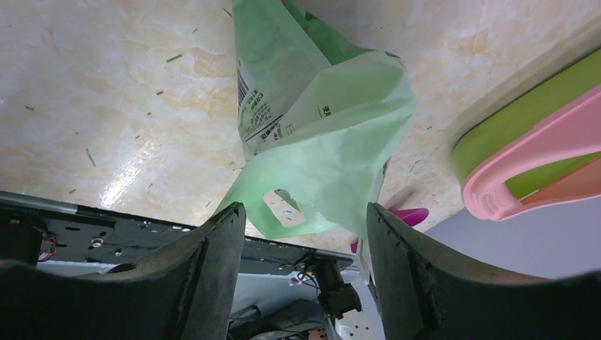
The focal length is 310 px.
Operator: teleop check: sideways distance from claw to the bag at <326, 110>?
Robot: 1.0 centimetres right.
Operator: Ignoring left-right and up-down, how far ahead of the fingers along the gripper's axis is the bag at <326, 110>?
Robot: 3.8 centimetres.
